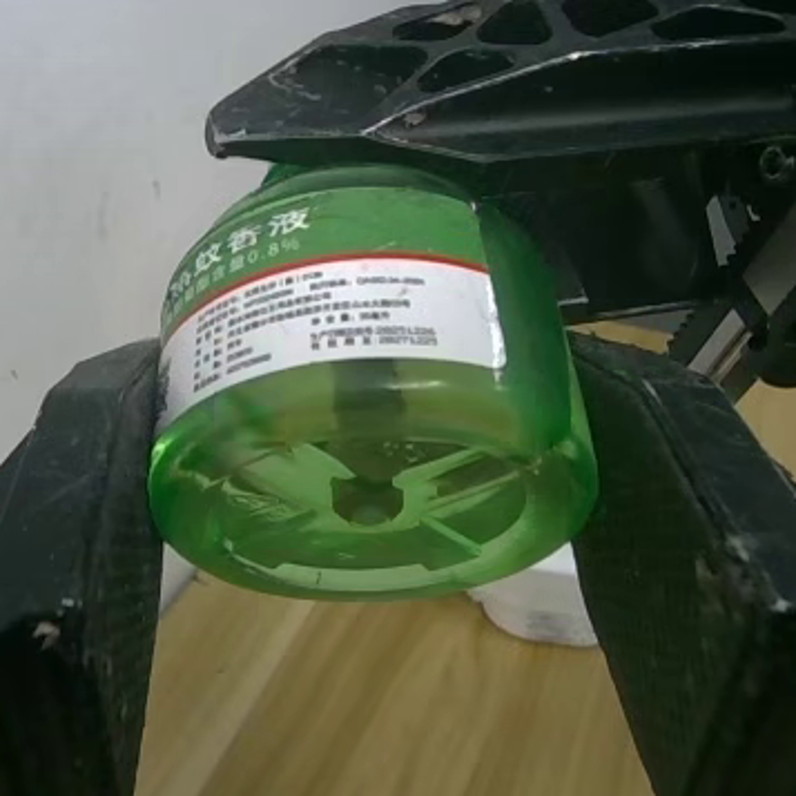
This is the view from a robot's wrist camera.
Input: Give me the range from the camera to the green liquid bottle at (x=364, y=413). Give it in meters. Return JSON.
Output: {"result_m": 0.071}
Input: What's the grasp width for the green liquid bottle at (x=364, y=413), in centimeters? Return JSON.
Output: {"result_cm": 3.8}
